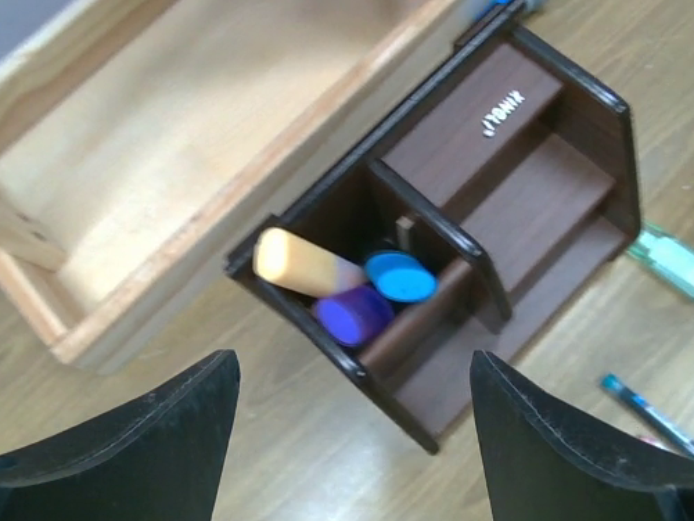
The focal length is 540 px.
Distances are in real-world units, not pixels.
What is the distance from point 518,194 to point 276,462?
0.754ft

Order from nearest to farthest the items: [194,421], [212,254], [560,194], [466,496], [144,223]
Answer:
[194,421] → [560,194] → [466,496] → [212,254] → [144,223]

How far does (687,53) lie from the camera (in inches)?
15.98

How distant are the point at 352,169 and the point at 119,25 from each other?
1.093 feet

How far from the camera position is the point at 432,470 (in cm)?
33.7

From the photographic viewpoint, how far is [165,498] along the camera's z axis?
0.099m

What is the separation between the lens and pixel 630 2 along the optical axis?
42.9 centimetres

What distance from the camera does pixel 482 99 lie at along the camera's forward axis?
0.272 metres

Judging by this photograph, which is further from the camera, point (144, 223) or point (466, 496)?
point (144, 223)

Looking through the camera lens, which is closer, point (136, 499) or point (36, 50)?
point (136, 499)

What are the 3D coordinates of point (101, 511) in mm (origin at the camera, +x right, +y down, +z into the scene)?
(-35, 36, 77)

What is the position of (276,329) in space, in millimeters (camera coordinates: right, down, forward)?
(-50, 49, 388)

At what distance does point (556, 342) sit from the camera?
351 millimetres

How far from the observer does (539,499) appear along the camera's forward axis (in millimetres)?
86

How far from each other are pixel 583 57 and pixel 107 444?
44.3cm

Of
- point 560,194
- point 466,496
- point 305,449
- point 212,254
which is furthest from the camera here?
point 212,254

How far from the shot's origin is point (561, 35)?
1.409ft

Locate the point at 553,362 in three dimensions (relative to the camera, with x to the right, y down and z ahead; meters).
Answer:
(0.136, 0.067, 0.347)

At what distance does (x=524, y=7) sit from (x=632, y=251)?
0.181 metres

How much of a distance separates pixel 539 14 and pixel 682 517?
469mm

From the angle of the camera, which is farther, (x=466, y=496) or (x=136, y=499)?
(x=466, y=496)

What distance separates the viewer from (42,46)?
1.470 feet

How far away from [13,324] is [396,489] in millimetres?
317
